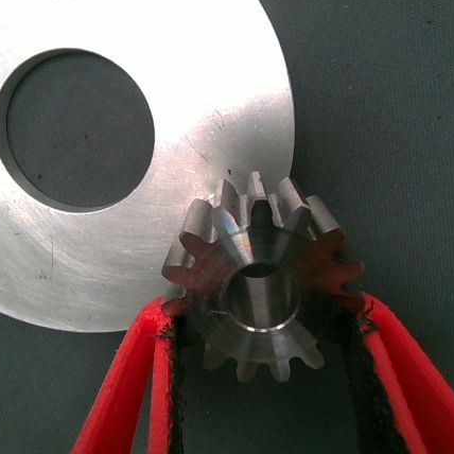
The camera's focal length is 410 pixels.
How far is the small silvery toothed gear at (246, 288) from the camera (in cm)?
8.0
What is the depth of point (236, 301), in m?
0.082
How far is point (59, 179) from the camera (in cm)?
13.6
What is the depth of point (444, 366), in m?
0.151
